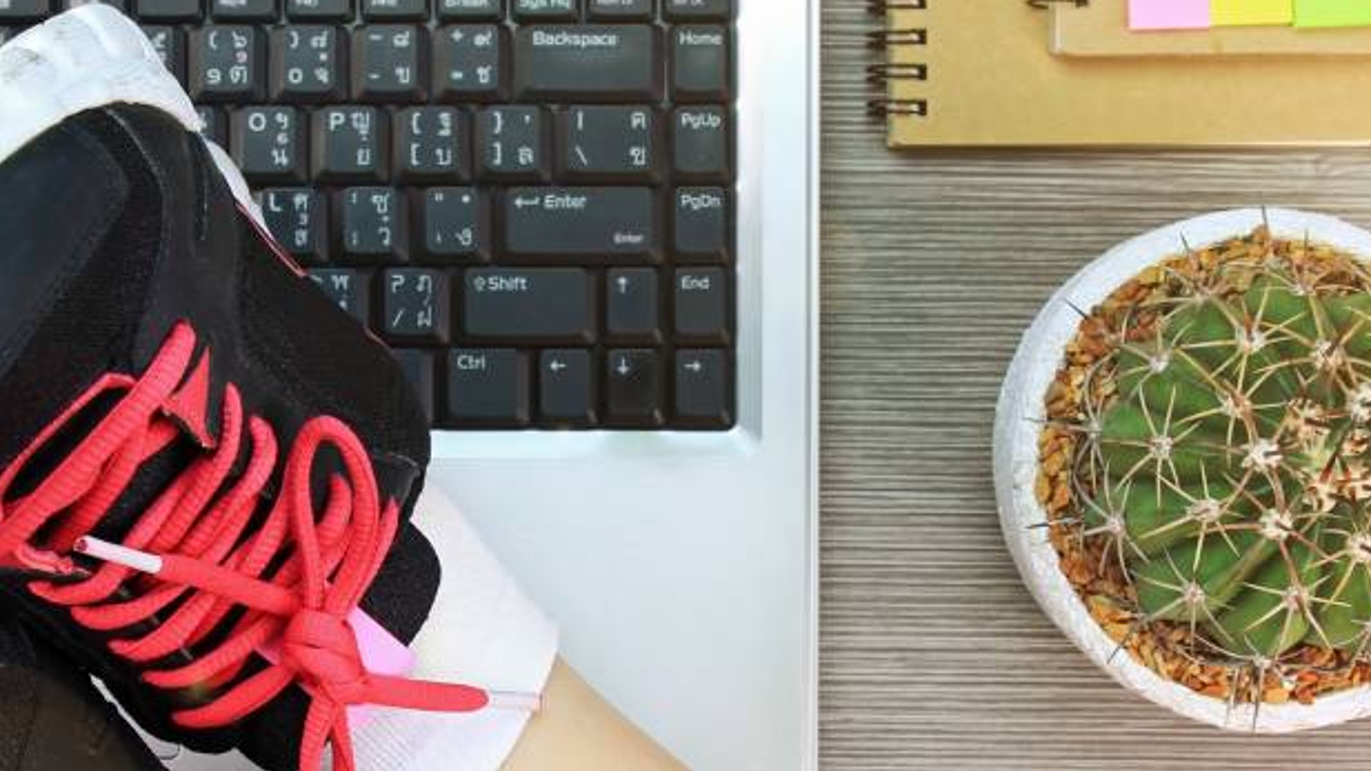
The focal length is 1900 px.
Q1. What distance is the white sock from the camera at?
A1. 440 mm

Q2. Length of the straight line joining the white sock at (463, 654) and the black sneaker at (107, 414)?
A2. 98 mm

